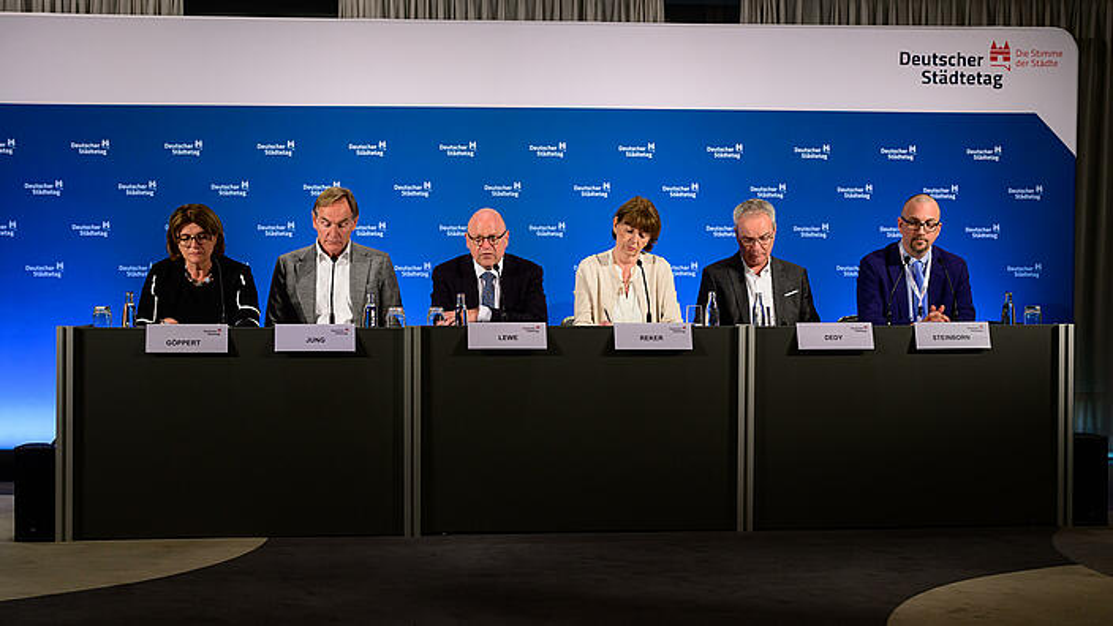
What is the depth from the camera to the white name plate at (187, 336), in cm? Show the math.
Edge pixels: (144, 339), (228, 339)
Actual size across the view ≈ 31.5 cm
Size in the image = 228 - 144 = 84 px
Focal length ≈ 1000 px
Depth = focal length × actual size / size in the image = 1000 × 31.5 / 84 = 375.0 cm
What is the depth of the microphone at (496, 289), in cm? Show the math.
Edge pixels: (495, 264), (494, 317)
Actual size across the view ≈ 29.9 cm
Size in the image = √((495 - 494)² + (317 - 264)²) = 53 px
Depth = focal length × actual size / size in the image = 1000 × 29.9 / 53 = 564.2 cm
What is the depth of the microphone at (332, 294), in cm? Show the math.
Edge pixels: (333, 258), (332, 324)
Actual size across the view ≈ 36.5 cm
Size in the image = √((333 - 332)² + (324 - 258)²) = 66 px
Depth = focal length × actual size / size in the image = 1000 × 36.5 / 66 = 553.0 cm
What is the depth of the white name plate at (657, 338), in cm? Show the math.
Edge pixels: (613, 336), (692, 336)
Actual size across the view ≈ 30.9 cm
Size in the image = 692 - 613 = 79 px
Depth = focal length × actual size / size in the image = 1000 × 30.9 / 79 = 391.1 cm
